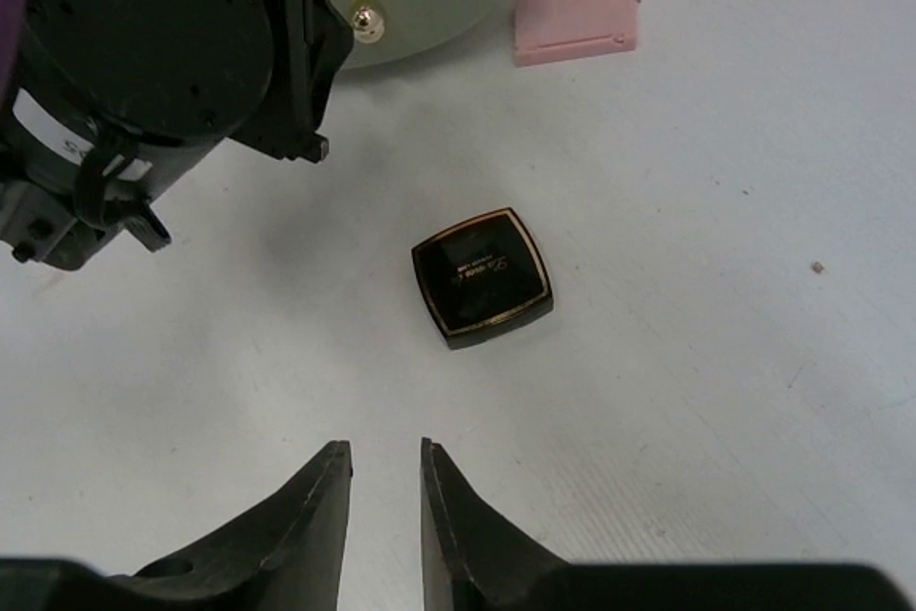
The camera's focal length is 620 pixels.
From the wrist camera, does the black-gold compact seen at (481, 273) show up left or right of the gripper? right
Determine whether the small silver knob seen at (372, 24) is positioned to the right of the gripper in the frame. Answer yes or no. no
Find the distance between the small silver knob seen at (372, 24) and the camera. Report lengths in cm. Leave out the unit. 35.1
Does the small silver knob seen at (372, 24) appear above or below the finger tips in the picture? above
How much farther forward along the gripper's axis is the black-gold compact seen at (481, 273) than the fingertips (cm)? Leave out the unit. 18.0
